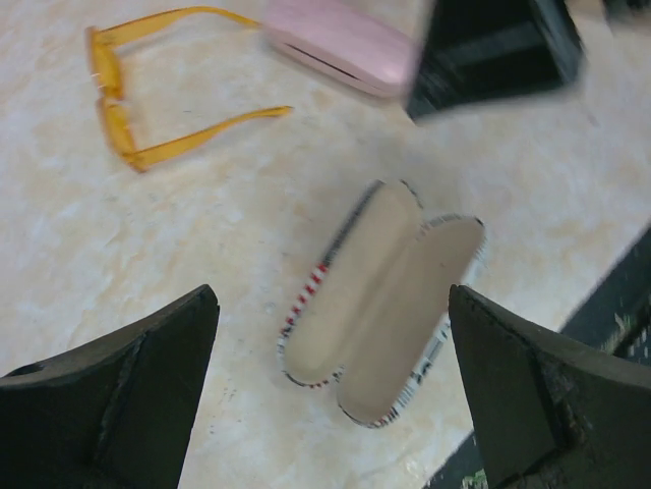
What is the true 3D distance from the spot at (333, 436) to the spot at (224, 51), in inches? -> It comes to 14.3 inches.
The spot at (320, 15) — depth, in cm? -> Looks like 34.9 centimeters.
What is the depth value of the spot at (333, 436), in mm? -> Roughly 277 millimeters.
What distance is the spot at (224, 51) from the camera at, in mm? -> 394 millimeters from the camera.
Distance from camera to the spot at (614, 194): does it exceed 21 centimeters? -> Yes.
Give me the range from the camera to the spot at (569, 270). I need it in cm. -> It's roughly 30.1 centimeters from the lens.
